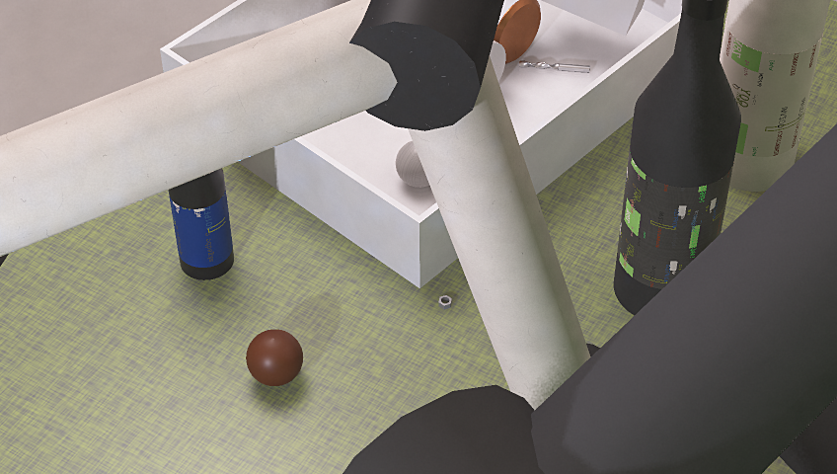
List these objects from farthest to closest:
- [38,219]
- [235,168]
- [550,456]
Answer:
[235,168], [38,219], [550,456]

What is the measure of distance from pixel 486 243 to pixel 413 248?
0.41 m

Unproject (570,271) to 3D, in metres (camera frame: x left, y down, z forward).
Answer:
(-0.121, 0.027, 1.349)

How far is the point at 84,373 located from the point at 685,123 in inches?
19.22

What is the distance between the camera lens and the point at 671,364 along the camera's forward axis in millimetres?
665

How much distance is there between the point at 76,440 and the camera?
123.6 cm

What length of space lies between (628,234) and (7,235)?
0.60 m

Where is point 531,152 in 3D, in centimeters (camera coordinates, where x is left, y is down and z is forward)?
(-9.1, -6.8, 136.2)

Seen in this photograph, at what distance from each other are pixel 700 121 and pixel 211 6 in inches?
73.70

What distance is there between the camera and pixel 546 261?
0.93m

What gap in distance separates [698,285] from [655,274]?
587 mm

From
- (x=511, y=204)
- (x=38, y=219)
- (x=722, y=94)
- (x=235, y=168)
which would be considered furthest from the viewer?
(x=235, y=168)

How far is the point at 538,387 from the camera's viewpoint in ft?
3.22

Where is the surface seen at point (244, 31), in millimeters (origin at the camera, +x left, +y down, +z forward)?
(154, -182, 1488)

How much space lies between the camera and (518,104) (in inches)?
58.30

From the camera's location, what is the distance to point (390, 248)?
1334mm

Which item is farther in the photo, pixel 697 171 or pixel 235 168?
pixel 235 168

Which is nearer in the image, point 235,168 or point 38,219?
point 38,219

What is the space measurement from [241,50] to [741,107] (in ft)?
2.11

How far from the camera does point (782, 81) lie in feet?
4.33

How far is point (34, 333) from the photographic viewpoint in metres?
1.31

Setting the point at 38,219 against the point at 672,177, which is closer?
the point at 38,219

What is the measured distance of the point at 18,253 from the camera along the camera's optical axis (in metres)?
1.36
